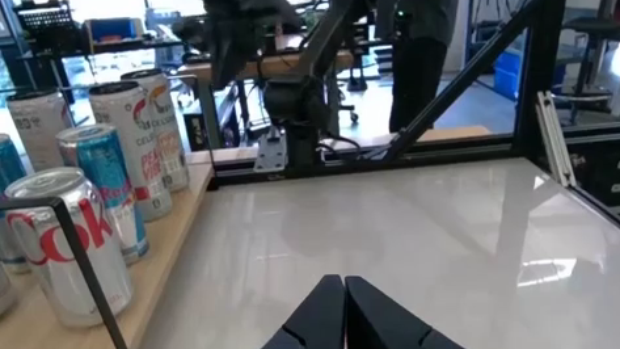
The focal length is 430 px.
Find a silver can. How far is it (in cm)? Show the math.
Position in the image: (117, 99)
Edges: (114, 83), (154, 218)
Size in the image = √((154 - 114)² + (218 - 83)²) = 141 px
True size ≈ 15.5 cm
Depth = focal length · true size / size in the image = 430 · 15.5 / 141 = 47.3 cm
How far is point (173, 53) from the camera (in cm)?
347.2
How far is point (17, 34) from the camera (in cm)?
341.8
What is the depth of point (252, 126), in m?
2.564
